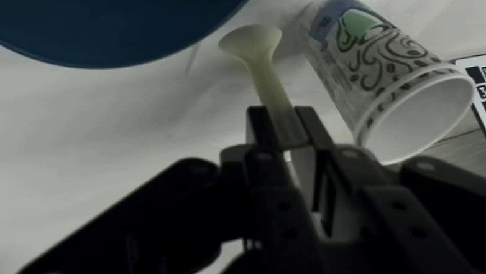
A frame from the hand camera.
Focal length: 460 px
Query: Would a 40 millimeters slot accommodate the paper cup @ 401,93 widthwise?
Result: No.
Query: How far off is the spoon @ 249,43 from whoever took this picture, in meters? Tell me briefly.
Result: Relative to the camera, the spoon @ 249,43 sits at a depth of 0.197 meters.
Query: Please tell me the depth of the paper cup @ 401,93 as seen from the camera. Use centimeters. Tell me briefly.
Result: The range from the camera to the paper cup @ 401,93 is 28.9 centimeters.
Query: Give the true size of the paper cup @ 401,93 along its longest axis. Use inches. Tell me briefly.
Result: Tip to tip, the paper cup @ 401,93 measures about 5.3 inches.
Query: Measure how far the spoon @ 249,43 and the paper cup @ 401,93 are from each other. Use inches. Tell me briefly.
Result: As the crow flies, the spoon @ 249,43 to the paper cup @ 401,93 is 5.6 inches.
